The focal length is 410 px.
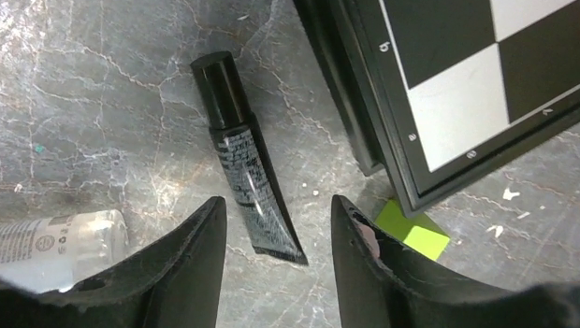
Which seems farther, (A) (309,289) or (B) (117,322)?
(A) (309,289)

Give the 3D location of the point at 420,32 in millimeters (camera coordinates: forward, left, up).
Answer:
(127, -41, 42)

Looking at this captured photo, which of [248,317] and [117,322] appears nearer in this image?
[117,322]

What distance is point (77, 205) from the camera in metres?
0.160

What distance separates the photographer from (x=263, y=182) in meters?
0.148

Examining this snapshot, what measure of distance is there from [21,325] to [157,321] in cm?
3.1

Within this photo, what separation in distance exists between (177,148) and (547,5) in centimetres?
14.3

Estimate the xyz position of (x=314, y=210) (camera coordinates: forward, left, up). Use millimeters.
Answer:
(195, -12, -22)

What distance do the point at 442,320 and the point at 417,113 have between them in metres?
0.104

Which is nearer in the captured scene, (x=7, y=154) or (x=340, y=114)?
(x=7, y=154)

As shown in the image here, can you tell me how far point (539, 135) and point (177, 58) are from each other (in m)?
0.143

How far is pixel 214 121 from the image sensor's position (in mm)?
143

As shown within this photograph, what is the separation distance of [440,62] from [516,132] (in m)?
0.050

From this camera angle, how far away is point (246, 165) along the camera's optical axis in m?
0.143

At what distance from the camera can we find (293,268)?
8.17 inches

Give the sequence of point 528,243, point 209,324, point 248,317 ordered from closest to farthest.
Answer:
point 209,324 → point 248,317 → point 528,243

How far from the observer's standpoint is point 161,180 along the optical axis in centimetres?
16.6

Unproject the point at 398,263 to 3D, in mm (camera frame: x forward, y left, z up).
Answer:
(87, -23, -21)

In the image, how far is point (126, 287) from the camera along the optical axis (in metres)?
0.072

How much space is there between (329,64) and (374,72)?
0.034m

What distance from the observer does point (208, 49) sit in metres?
0.148

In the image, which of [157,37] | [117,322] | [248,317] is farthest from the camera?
[248,317]

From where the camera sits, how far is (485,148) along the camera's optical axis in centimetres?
15.7
